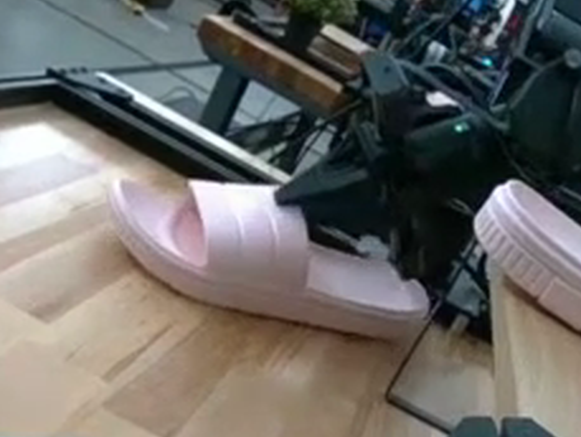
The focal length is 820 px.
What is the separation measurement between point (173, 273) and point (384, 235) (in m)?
0.162

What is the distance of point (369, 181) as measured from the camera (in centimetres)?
57.2

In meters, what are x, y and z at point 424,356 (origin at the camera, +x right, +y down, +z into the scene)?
(0.104, 0.107, 0.623)

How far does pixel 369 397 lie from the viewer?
52.5 centimetres

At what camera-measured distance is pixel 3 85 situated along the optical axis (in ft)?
2.350

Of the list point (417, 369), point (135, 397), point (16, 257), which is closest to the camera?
point (135, 397)

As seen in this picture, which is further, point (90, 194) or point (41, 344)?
point (90, 194)

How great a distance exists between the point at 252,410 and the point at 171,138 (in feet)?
1.304

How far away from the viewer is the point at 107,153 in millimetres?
730

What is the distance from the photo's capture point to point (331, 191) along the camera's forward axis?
57.9cm

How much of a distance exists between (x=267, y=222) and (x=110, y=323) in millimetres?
131

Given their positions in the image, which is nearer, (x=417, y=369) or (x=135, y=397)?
(x=135, y=397)

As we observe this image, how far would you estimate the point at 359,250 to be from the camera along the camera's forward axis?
643 millimetres

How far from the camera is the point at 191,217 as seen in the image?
0.581 meters

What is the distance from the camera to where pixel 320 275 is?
57.3cm

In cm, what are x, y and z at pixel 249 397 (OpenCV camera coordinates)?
(-2.2, 10.1, 46.5)

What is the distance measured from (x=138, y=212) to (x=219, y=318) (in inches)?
3.68

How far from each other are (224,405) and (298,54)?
1547 mm

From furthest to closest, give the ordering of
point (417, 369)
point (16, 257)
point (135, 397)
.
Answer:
point (417, 369)
point (16, 257)
point (135, 397)

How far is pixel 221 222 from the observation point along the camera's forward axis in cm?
54.7

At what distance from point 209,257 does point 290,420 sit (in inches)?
5.02

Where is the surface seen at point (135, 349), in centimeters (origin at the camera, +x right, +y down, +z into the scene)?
(-8.2, 7.2, 46.1)
